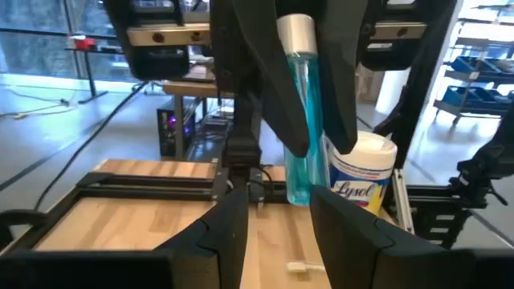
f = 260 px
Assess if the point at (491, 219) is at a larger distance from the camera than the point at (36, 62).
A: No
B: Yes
A
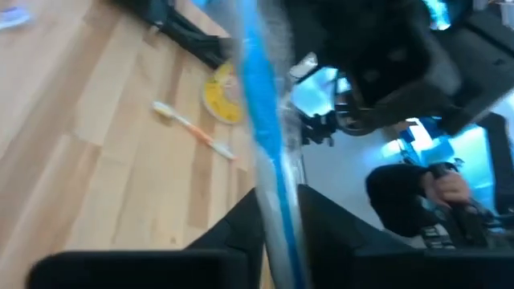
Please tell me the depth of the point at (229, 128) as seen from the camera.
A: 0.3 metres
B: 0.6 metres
B
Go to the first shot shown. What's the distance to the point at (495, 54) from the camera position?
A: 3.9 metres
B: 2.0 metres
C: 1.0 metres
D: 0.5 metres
A
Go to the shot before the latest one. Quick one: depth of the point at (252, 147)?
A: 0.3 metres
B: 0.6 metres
B
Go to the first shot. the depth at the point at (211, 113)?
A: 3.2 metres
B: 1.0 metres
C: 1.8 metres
A
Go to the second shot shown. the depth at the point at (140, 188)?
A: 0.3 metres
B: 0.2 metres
A
